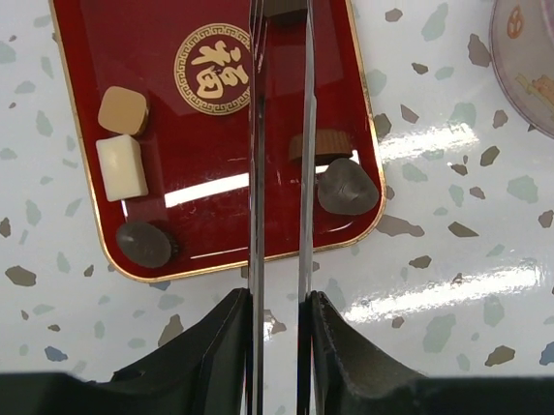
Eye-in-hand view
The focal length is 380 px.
Quick check: is the cream-white cube at (117, 152) to the left of the end effector?
Yep
Does the red tray at (115, 43) fall outside a 10 centimetres radius around the gripper's fingertips?
Yep
In the image, should the cream-white cube at (117, 152) move up or down to reach the red tray at (115, 43)?
Up
